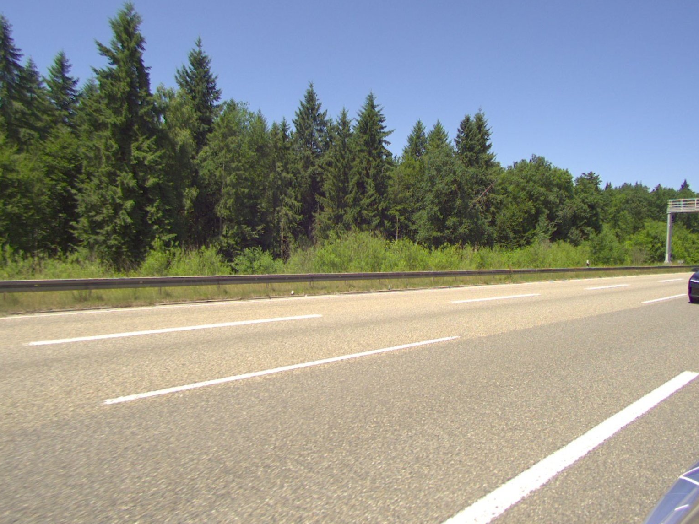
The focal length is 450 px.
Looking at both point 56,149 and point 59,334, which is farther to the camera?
point 56,149

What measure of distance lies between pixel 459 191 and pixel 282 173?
27.2 metres

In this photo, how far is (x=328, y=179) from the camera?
59.8 metres

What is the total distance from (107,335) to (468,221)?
210 feet

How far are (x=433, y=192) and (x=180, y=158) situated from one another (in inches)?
1457

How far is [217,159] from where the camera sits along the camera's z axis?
5387 cm

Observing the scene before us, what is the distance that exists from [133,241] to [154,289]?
3189cm

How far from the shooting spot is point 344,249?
26333 mm

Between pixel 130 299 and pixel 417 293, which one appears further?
pixel 417 293

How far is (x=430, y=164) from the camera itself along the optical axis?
70.0 metres

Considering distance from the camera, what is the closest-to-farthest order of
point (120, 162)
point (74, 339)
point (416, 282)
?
point (74, 339)
point (416, 282)
point (120, 162)

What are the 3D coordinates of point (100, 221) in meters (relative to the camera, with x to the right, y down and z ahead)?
(-23.31, -3.62, 41.42)

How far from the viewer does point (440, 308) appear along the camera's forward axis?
1348cm

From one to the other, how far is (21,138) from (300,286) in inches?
1983

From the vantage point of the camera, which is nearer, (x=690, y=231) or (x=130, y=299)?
(x=130, y=299)

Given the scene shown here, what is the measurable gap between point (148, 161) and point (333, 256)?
24.6m

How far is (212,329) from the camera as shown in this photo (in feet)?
29.4

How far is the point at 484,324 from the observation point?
10.3m

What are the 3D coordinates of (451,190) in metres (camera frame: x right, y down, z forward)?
(14.76, -10.00, 66.67)

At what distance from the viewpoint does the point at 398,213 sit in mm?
79632

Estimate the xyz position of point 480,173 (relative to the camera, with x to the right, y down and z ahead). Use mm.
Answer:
(20998, -13729, 73945)

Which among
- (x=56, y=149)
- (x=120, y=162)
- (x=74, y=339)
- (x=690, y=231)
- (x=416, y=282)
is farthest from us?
(x=690, y=231)

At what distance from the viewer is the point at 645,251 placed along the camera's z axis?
66.1 metres
